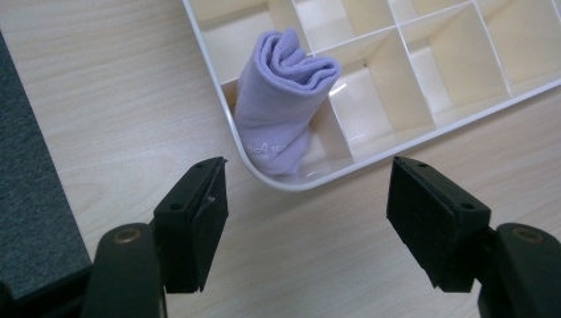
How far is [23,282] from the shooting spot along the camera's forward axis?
74.7 centimetres

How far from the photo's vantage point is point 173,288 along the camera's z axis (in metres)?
0.07

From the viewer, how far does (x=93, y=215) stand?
0.620ft

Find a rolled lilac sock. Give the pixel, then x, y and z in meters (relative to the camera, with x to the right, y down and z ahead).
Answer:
(282, 100), at (0.001, -0.027, 0.131)

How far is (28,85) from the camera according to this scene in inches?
7.35

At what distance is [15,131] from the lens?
750 millimetres

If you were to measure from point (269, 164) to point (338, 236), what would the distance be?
0.270 feet

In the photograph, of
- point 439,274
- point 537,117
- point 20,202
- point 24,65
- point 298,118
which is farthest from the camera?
point 20,202

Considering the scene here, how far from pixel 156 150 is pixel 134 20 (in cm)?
9.2

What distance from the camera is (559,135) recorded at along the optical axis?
0.804 feet

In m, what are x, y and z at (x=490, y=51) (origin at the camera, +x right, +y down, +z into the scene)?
(0.136, -0.070, 0.184)

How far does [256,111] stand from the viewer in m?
0.14

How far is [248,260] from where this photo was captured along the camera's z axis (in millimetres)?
202

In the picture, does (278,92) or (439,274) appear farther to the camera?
(278,92)

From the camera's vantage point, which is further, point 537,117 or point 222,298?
point 537,117

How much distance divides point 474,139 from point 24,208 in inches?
38.81

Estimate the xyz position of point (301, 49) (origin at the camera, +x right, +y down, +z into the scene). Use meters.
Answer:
(0.010, -0.053, 0.138)

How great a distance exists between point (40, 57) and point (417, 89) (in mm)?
245
